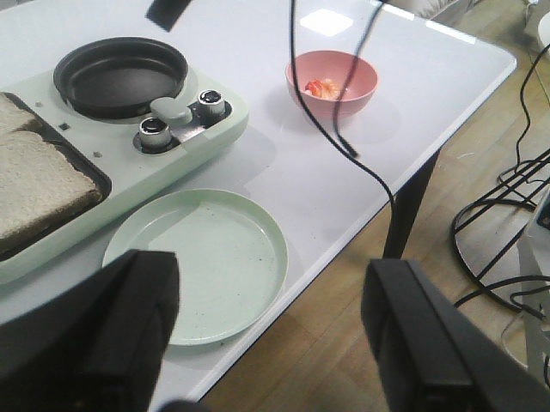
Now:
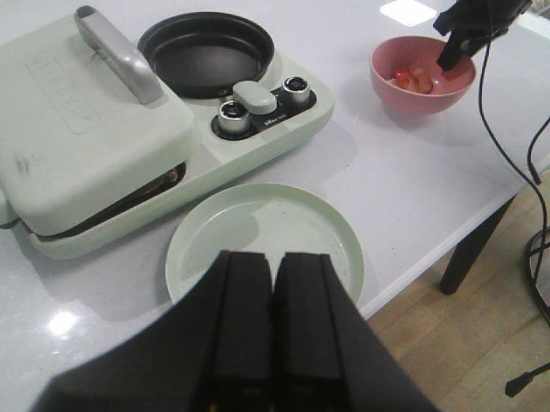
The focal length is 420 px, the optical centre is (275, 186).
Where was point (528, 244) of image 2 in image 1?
[452, 223]
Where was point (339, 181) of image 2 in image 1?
[261, 181]
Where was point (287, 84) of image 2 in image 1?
[202, 98]
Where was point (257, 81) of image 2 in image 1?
[174, 97]
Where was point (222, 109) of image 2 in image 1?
[142, 126]
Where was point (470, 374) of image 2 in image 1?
hidden
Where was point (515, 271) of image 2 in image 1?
[444, 249]
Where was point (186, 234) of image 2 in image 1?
[120, 246]
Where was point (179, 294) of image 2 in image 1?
hidden
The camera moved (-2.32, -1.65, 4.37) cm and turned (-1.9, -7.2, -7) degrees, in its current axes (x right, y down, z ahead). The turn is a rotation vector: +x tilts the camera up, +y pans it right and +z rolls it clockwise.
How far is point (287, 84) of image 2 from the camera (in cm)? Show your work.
Same point in image 1: (202, 98)
Lens distortion: small
Without the rotation = (202, 98) rotated by (1.9, 7.2, 7) degrees = (267, 80)
Disparity in x = 267 - 287 = -20 px
Pixels from centre = 267 - 275 = -8 px
Depth = (focal length · move right - pixels from centre · move ahead) / disparity = (420 · (-2.32) - (-8) · 4.37) / (-20) = (-974.4 - (-34.96)) / (-20) = -939.44 / (-20) = 47.0 cm
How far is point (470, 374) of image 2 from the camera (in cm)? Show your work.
Same point in image 1: hidden, so can't triangulate
Estimated depth ≈ 111.0 cm
